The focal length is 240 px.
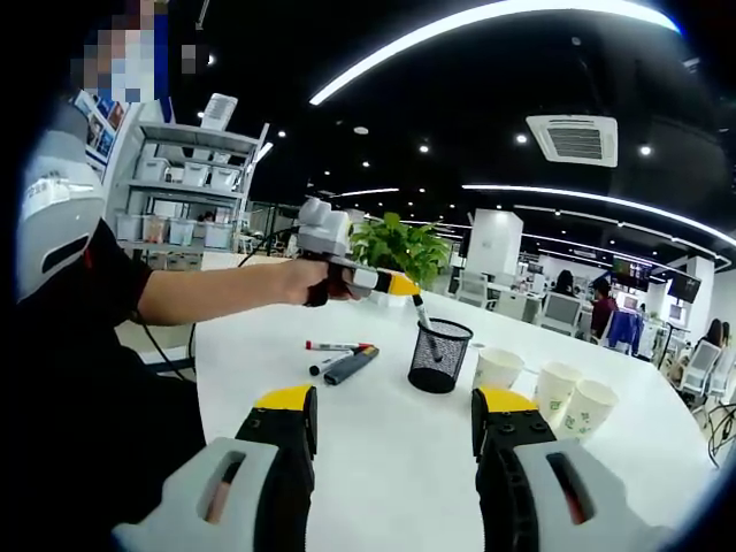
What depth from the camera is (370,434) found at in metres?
0.229

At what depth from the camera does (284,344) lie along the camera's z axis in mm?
402

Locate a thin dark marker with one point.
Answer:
(421, 313)

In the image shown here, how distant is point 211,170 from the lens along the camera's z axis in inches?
69.56

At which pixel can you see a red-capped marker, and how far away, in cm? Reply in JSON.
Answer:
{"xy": [336, 345], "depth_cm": 44.1}

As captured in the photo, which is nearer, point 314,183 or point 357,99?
point 357,99

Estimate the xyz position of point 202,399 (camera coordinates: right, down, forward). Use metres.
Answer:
(-0.212, 0.140, 0.195)

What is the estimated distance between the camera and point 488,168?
359.2 centimetres

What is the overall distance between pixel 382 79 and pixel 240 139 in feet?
5.364

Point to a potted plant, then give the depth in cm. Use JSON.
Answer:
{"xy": [397, 247], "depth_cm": 80.3}

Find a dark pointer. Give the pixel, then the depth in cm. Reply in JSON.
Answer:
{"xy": [352, 366], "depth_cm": 36.0}

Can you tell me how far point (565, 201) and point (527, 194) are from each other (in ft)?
2.835

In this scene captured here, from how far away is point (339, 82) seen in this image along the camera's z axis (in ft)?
6.002

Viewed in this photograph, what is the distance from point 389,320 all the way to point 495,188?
4338mm

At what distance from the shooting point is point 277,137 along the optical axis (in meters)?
3.594

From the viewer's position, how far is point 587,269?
14.440 ft

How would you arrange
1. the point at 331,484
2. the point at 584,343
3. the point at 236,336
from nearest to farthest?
the point at 331,484
the point at 236,336
the point at 584,343

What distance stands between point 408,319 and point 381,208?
196.35 inches

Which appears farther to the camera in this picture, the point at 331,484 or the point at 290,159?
the point at 290,159

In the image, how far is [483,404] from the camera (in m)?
0.085

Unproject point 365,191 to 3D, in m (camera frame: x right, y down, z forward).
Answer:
(-0.466, -1.968, 5.212)

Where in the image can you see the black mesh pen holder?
(439, 357)

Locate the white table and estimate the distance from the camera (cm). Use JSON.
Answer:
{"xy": [380, 472], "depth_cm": 17.5}
